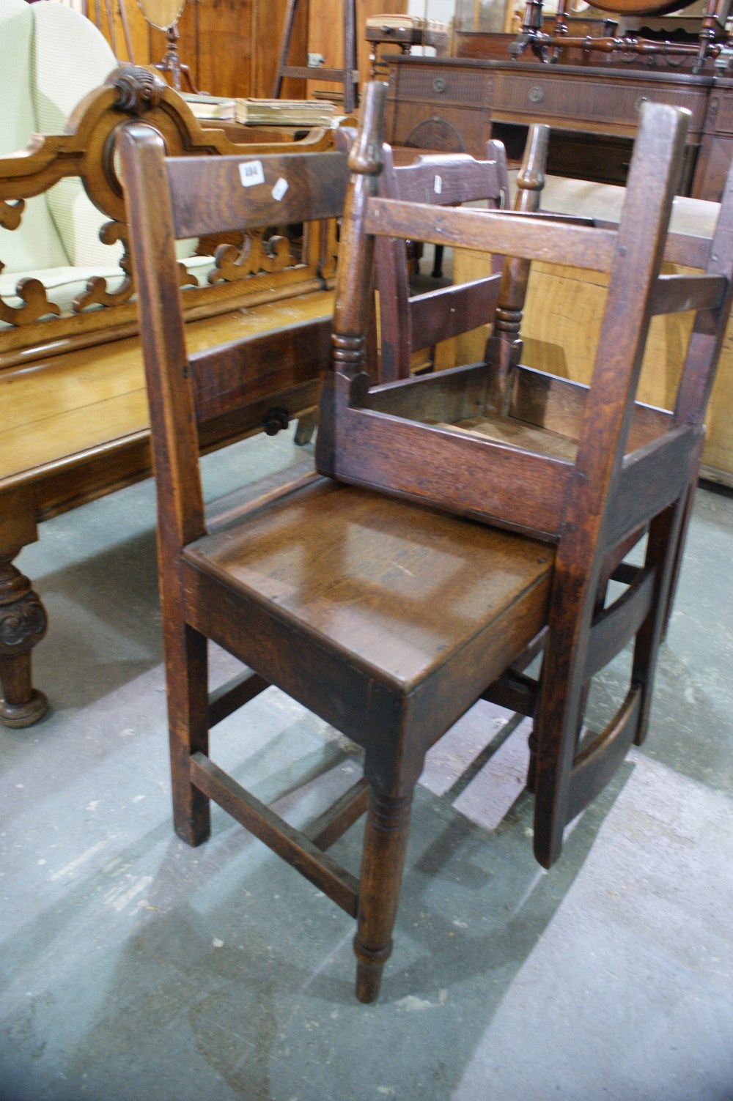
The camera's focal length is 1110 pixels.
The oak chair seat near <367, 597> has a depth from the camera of 4.3 ft.
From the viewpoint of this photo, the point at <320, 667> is 4.2 ft away.
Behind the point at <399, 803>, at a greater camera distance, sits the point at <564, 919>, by 1.0 ft.
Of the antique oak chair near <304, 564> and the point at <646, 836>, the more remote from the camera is the point at <646, 836>.
